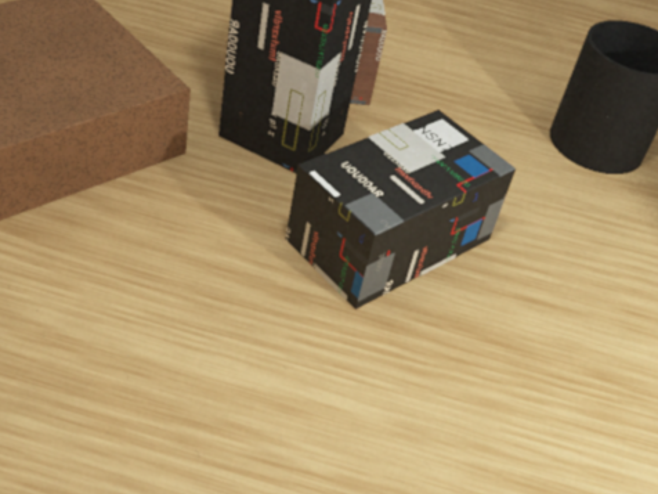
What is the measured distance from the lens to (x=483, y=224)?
655mm

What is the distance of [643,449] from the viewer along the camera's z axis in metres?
0.567

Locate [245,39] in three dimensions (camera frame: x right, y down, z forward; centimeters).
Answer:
(-5.9, -14.7, 64.9)

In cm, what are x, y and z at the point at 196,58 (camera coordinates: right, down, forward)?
(-11.4, -16.2, 79.0)

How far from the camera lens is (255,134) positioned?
696 millimetres

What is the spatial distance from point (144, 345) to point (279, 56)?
0.730ft

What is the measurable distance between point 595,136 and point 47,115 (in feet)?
1.377

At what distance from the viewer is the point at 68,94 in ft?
2.055

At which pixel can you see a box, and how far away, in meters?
(40, 97), 0.619 meters

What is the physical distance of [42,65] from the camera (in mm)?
646

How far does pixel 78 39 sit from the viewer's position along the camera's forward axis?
67.6cm

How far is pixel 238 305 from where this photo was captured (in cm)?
59.6

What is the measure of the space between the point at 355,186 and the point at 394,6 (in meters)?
0.377

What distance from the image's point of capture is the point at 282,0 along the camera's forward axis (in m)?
0.614

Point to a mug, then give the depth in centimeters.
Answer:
(618, 97), 71.3 centimeters
